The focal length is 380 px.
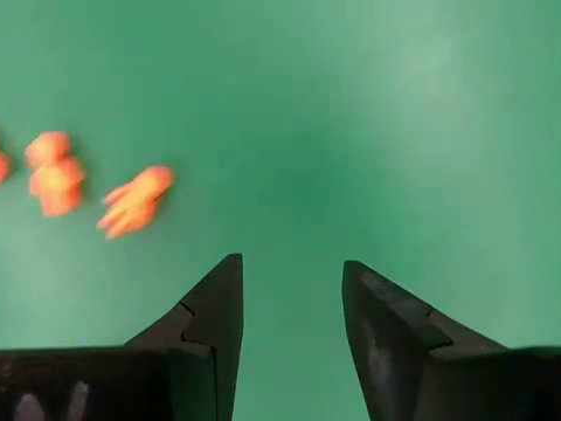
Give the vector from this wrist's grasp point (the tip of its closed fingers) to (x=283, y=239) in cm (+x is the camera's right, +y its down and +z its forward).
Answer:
(-0.3, -0.6, 6.7)

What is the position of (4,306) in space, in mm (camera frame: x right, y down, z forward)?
(-157, 55, 203)

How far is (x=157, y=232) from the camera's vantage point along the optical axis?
0.186m

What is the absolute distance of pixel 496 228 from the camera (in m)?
0.162

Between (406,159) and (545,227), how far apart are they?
0.061 m

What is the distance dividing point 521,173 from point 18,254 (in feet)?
0.813

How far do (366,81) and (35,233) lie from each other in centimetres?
18.4

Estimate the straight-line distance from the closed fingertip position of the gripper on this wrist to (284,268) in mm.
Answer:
70

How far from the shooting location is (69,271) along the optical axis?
0.642 ft

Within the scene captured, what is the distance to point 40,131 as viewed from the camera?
0.183 m

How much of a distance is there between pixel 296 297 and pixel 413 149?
0.277ft

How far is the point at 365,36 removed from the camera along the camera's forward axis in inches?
6.26

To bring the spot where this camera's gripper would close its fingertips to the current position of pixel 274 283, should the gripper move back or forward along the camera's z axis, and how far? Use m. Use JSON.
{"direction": "forward", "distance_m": 0.071}

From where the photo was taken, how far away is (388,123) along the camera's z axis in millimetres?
163

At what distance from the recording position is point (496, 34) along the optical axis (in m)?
0.152

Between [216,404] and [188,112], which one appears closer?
[216,404]

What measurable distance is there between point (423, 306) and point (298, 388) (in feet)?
0.437

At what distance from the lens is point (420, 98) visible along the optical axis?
15.9 centimetres

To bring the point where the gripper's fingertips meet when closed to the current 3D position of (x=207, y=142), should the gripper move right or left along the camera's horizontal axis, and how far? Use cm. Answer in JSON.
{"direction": "left", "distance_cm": 3.8}

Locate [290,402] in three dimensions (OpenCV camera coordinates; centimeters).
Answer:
(0.5, 9.6, 18.9)

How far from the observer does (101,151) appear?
180 mm

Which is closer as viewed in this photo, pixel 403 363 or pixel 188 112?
pixel 403 363

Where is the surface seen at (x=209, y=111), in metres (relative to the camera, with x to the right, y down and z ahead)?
(-0.033, -0.046, 0.173)

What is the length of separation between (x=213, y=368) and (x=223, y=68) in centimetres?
13.9
